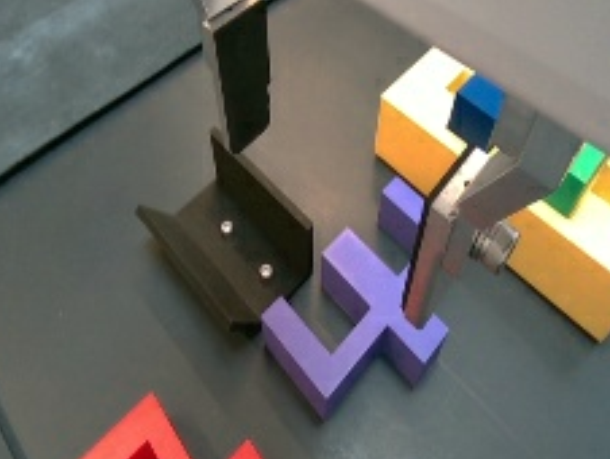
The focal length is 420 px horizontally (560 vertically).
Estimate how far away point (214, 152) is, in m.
0.375
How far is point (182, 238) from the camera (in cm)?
35.1
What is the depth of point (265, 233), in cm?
37.0
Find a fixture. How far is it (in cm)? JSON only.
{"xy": [230, 247], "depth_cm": 36.3}
